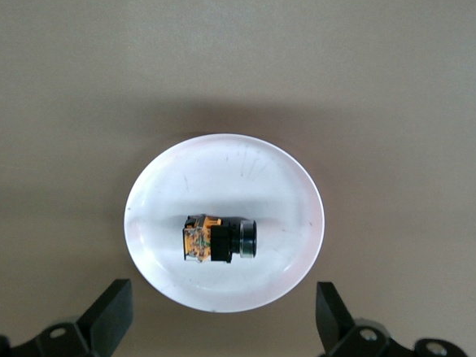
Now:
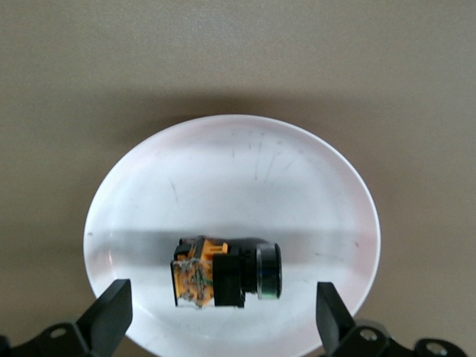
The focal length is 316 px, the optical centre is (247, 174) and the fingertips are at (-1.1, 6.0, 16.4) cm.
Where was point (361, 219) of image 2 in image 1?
[313, 206]
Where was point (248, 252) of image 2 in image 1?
[234, 225]
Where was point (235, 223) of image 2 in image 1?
[226, 205]
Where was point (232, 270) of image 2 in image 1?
[223, 236]
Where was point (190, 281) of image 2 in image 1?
[195, 243]
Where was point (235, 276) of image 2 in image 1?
[225, 241]
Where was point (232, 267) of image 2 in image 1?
[223, 234]
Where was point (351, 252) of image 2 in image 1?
[306, 229]
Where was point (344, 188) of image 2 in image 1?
[302, 185]
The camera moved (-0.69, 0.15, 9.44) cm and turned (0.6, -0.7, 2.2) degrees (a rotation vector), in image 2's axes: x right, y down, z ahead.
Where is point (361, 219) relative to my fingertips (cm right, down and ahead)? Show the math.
Match in image 1: (313, 206)
Lens distortion: small
Without the rotation = (313, 206) rotated by (-0.6, 0.7, -2.2) degrees = (318, 207)
Disparity in x = 318 - 361 = -43 px
Pixels from centre = 318 - 247 = 71 px
Depth = (focal length · move right - pixels from centre · move ahead) / disparity = (316 · (-0.69) - 71 · 9.44) / (-43) = (-218.04 - 670.24) / (-43) = -888.28 / (-43) = 20.7 cm
Right of the camera = (x - centre x) · depth / focal length = (361 - 247) · 20.7 / 316 = 7.5 cm
Down from the camera = (y - centre y) · depth / focal length = (219 - 174) · 20.7 / 316 = 2.9 cm
Offset = (right, down, depth) - fingertips = (7.5, 2.9, 20.7) - (-1.1, 6.0, 16.4) = (8.6, -3.1, 4.3) cm
Between the fingers? no
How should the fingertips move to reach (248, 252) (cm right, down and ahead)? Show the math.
Match in image 1: (234, 225)
Lens distortion: small
Without the rotation = (234, 225) rotated by (-0.6, 0.7, -2.2) degrees = (240, 229)
Disparity in y = 229 - 252 = -23 px
Pixels from centre = 229 - 174 = 55 px
Depth = (focal length · move down - pixels from centre · move ahead) / disparity = (316 · 0.15 - 55 · 9.44) / (-23) = (47.4 - 519.2) / (-23) = -471.8 / (-23) = 20.5 cm
Right of the camera = (x - centre x) · depth / focal length = (248 - 247) · 20.5 / 316 = 0.1 cm
Down from the camera = (y - centre y) · depth / focal length = (252 - 174) · 20.5 / 316 = 5.1 cm
Offset = (right, down, depth) - fingertips = (0.1, 5.1, 20.5) - (-1.1, 6.0, 16.4) = (1.2, -0.9, 4.1) cm
Between the fingers? no
